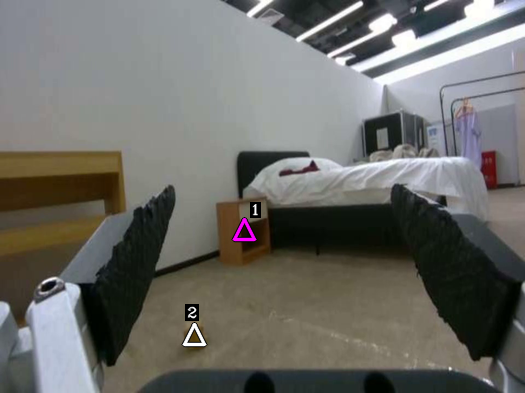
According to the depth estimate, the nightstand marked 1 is 8 ft from the camera.
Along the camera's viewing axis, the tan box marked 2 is 4 ft out.
